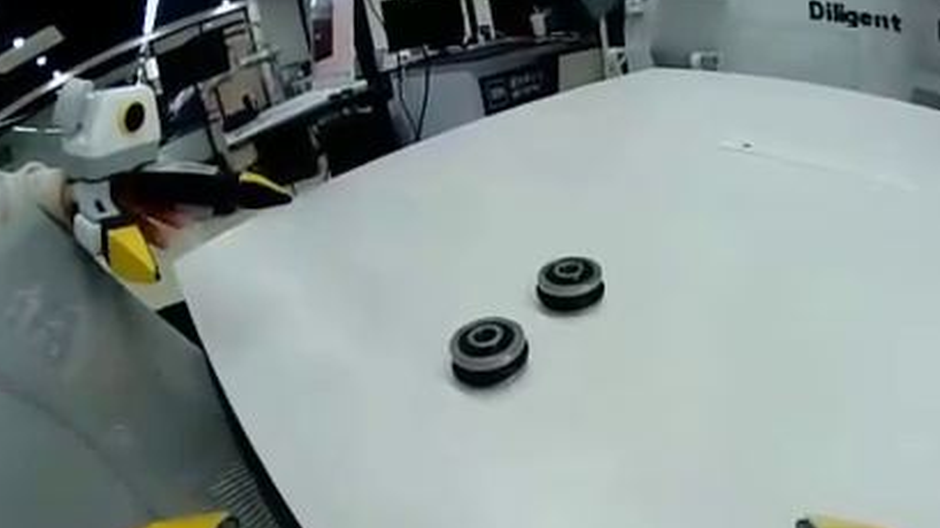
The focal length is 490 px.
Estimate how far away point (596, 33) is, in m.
2.41
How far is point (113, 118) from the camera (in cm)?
23.8
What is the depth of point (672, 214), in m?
0.40
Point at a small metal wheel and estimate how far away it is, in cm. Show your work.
Location: (490, 347)
Endpoints: (453, 360), (526, 342)
Apparent span = √((526 − 453)² + (360 − 342)²) = 75 px
Actual span ≈ 4.0 cm
Distance from the camera = focal length × actual span ÷ apparent span = 490 × 4.0 ÷ 75 = 26.1 cm
